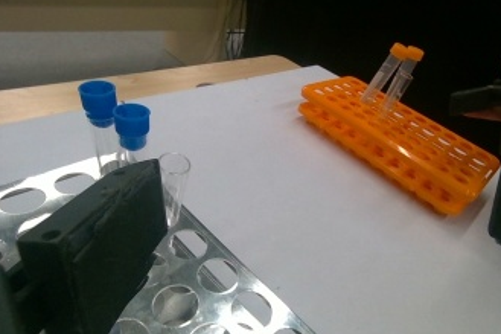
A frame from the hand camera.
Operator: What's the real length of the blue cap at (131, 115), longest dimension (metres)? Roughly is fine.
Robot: around 0.02 metres
